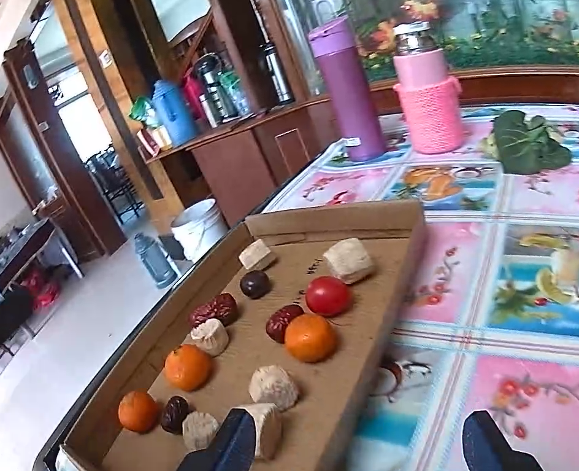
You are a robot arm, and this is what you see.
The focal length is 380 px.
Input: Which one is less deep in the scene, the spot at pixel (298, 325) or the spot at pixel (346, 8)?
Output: The spot at pixel (298, 325)
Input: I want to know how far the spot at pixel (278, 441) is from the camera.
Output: 0.6 feet
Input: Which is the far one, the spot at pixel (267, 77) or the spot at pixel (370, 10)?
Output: The spot at pixel (267, 77)
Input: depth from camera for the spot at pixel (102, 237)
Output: 11.6 feet
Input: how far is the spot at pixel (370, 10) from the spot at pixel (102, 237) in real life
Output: 10.7 feet
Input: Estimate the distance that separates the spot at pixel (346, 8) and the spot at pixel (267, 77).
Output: 1.7 feet
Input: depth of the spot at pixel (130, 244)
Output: 11.5 feet
